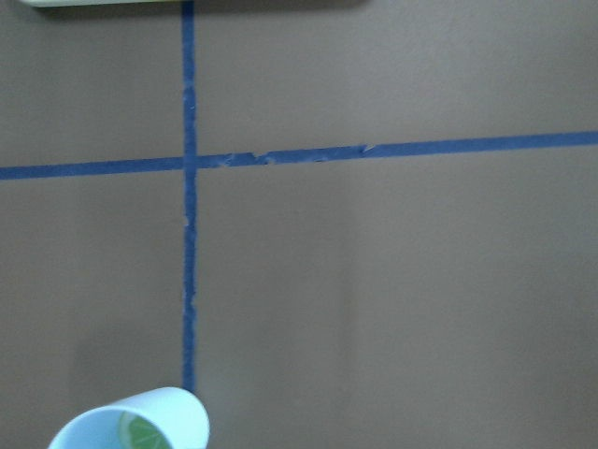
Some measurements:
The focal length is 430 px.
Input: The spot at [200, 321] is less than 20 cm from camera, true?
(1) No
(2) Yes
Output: (1) No
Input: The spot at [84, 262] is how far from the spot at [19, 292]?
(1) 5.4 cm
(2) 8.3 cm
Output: (1) 5.4 cm
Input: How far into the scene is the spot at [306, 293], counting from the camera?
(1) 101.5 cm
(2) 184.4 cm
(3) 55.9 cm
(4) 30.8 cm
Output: (4) 30.8 cm
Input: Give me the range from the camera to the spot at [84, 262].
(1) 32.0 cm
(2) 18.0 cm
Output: (1) 32.0 cm
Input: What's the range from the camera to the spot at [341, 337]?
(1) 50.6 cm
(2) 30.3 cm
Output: (2) 30.3 cm
